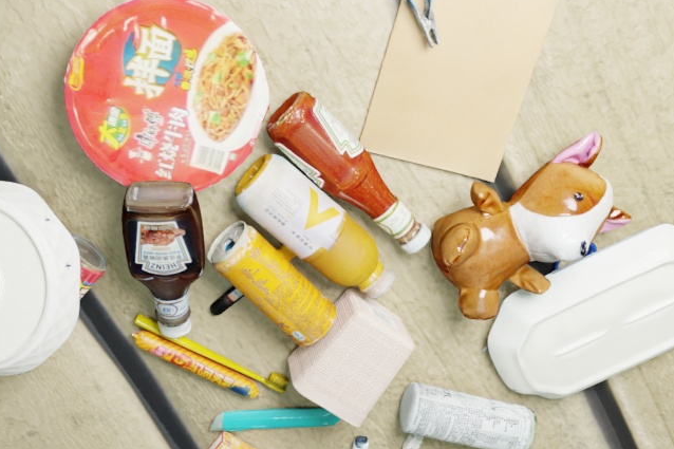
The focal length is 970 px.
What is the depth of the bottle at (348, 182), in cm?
98.8
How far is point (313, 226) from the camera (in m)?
0.968
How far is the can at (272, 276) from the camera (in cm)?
101.3
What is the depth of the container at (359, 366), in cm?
105.0
